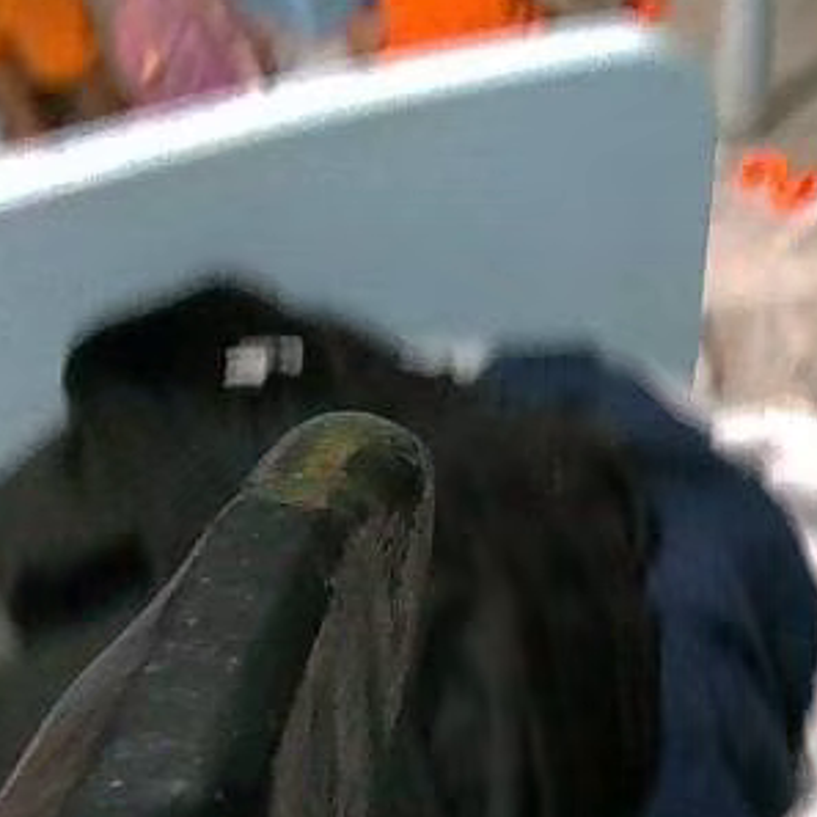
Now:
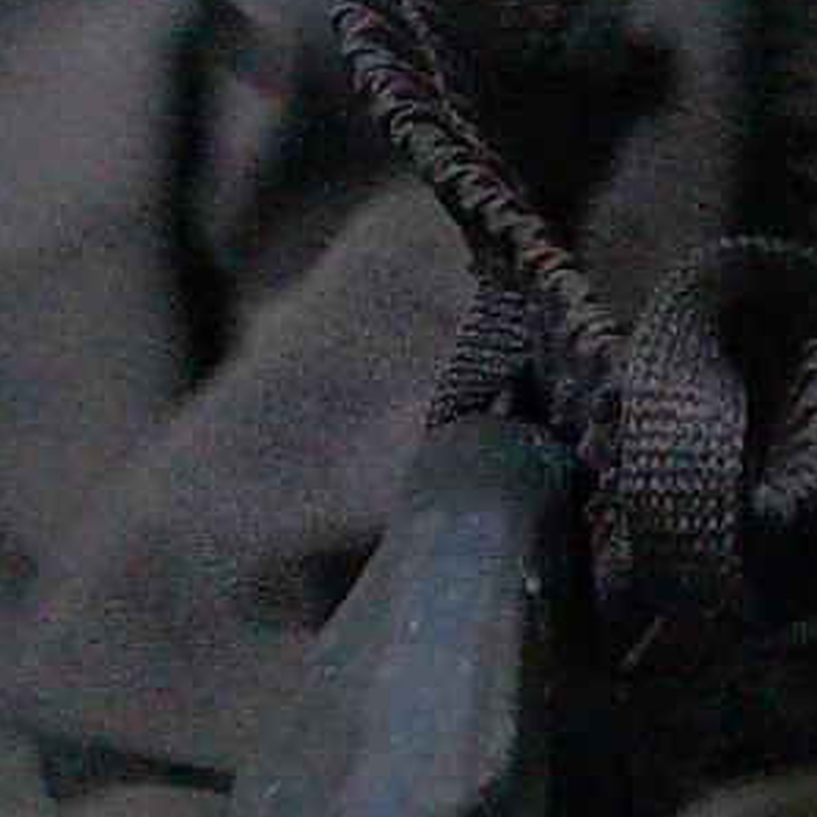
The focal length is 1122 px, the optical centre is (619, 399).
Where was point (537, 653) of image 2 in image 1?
on the gripper
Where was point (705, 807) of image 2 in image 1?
out of view
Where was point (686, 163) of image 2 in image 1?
out of view
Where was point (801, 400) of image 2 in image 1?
out of view
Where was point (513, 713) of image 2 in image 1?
on the gripper
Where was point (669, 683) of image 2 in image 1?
out of view
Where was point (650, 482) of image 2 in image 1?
out of view
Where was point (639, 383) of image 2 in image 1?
out of view
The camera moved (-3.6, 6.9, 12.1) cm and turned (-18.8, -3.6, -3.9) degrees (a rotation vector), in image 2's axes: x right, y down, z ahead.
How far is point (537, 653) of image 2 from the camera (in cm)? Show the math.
In image 1: it moves with the camera, so can't triangulate
Depth: about 6.5 cm
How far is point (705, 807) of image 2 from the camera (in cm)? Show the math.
In image 1: out of view, so can't triangulate
Depth: about 9.1 cm
